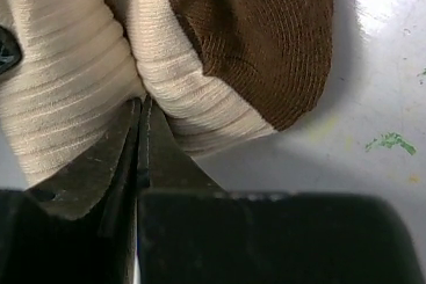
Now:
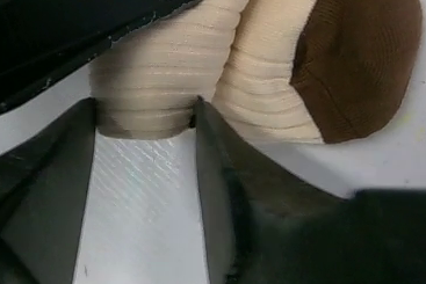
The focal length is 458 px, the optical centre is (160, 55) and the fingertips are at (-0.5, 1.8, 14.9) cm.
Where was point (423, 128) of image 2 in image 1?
[351, 134]
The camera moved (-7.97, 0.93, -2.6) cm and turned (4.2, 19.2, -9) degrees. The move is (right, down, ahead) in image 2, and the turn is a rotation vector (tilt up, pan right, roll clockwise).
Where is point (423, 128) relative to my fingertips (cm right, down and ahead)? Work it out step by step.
In image 1: (351, 134)
Lens distortion: small
Without the rotation = (351, 134) rotated by (-4.2, -19.2, 9) degrees = (174, 178)
Parallax in x = 174 − 423 = -249 px
Pixels from centre = 174 − 160 = 14 px
Depth = (focal length × move right − pixels from centre × move ahead) ÷ parallax = (458 × (-7.97) − 14 × (-2.6)) ÷ (-249) = (-3650.26 − (-36.4)) ÷ (-249) = -3613.86 ÷ (-249) = 14.5 cm
Right of the camera = (x − centre x) × depth ÷ focal length = (423 − 160) × 14.5 ÷ 458 = 8.3 cm
Down from the camera = (y − centre y) × depth ÷ focal length = (128 − 55) × 14.5 ÷ 458 = 2.3 cm
From the fingertips = (right, down, depth) − fingertips = (8.3, 2.3, 14.5) − (-0.5, 1.8, 14.9) = (8.8, 0.5, -0.4) cm
Is that point where the fingertips would close? no
